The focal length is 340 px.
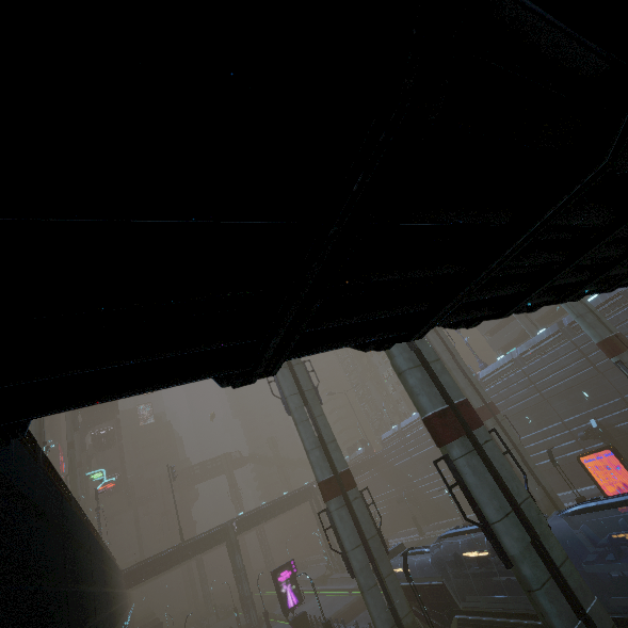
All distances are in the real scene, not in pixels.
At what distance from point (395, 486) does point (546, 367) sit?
34.2 meters

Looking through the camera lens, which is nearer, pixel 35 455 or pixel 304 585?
pixel 35 455

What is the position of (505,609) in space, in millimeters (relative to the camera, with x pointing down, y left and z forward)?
(13929, -9070, 16472)

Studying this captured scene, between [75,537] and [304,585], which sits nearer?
[75,537]

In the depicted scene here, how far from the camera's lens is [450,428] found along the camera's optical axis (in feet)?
40.2

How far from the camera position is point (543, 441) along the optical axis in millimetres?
36571

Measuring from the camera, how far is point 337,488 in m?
20.1

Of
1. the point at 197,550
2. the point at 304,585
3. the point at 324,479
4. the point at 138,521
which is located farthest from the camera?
the point at 138,521

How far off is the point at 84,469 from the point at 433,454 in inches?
2527

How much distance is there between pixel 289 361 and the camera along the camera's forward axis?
78.2ft

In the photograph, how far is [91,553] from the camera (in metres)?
12.7

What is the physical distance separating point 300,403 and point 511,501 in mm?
13293

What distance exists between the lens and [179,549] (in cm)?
4296

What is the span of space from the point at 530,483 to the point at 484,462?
730 inches

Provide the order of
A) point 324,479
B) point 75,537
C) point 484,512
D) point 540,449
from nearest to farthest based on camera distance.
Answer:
point 75,537 < point 484,512 < point 324,479 < point 540,449

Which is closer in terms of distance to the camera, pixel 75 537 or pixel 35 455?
pixel 35 455

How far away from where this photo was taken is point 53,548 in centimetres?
655

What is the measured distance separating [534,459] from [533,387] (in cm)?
802

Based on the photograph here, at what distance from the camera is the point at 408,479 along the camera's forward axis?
54844 millimetres

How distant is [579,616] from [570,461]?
30952mm

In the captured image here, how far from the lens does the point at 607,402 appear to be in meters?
31.7

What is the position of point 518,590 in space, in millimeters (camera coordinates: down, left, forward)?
(13656, -10143, 17247)

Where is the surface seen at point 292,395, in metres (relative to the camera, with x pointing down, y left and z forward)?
(5.33, 1.38, 22.59)
